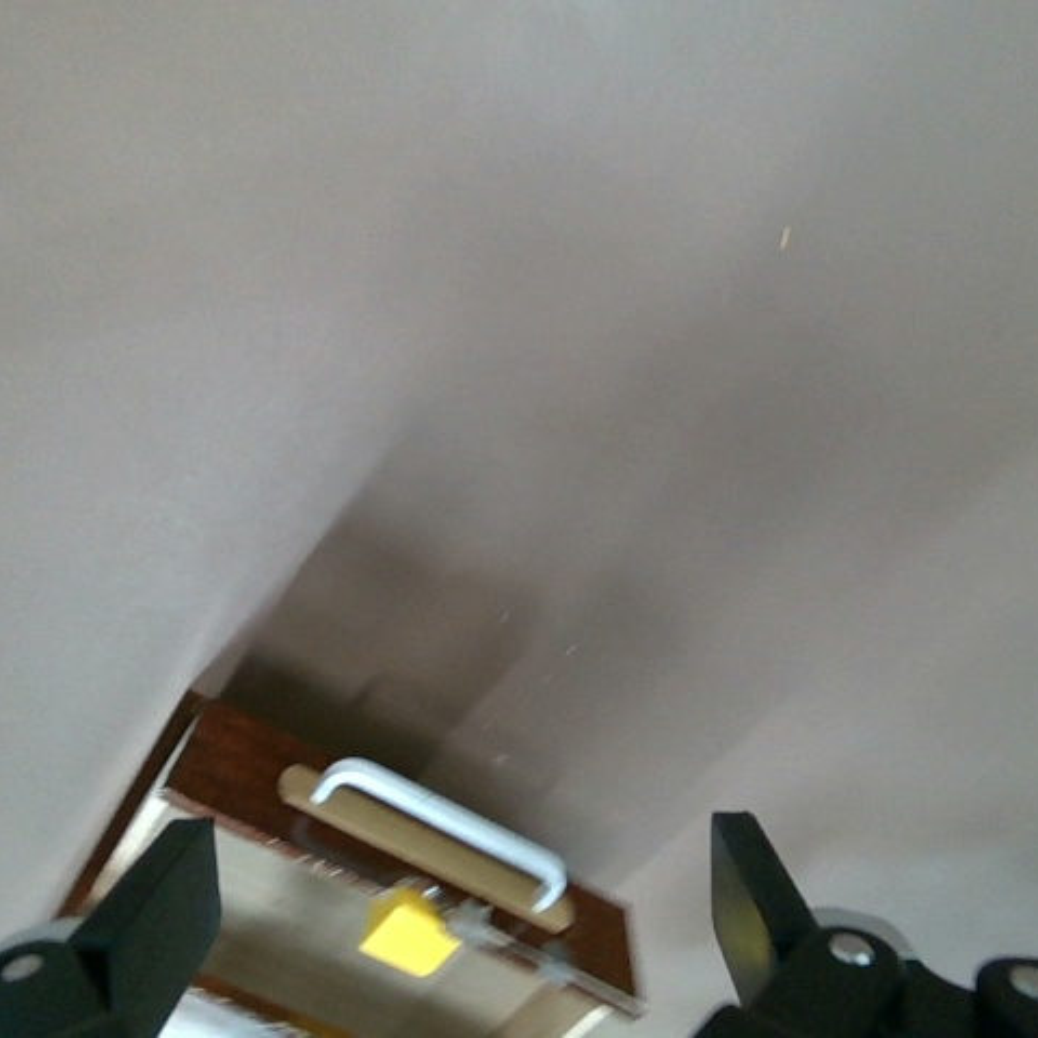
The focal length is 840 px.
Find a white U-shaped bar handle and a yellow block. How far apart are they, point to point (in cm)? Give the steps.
White U-shaped bar handle: at (353, 773), depth ≈ 48.3 cm
Yellow block: at (407, 935), depth ≈ 51.2 cm
Gap across the image ≈ 11.2 cm
Depth gap = 51.2 - 48.3 = 2.9 cm
Distance = sqrt(gap across the image^2 + depth gap^2) = sqrt(11.2^2 + 2.9^2) = 11.6 cm
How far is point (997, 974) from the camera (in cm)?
9.8
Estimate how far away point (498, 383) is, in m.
0.525
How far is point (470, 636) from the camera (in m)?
0.617
